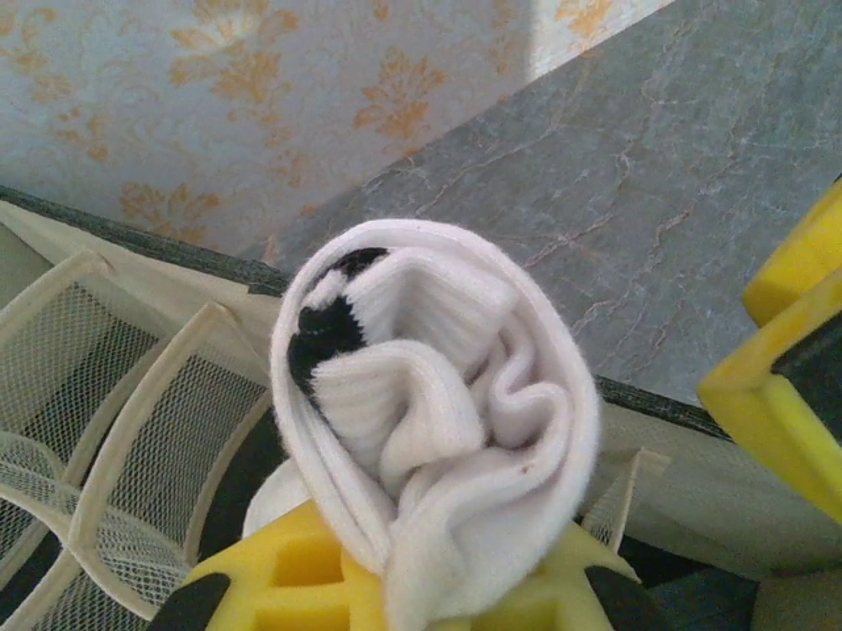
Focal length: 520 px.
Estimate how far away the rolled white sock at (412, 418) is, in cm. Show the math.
Physical span ≈ 4.2 cm
Edges: (272, 330), (572, 518)
Span in pixels = √((572 − 272)² + (518 − 330)²) = 354 px
Distance from the camera = focal length × physical span ÷ span in pixels = 520 × 4.2 ÷ 354 = 6.2 cm
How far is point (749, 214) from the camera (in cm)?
25.6
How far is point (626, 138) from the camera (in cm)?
29.5
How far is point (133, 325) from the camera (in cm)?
25.2
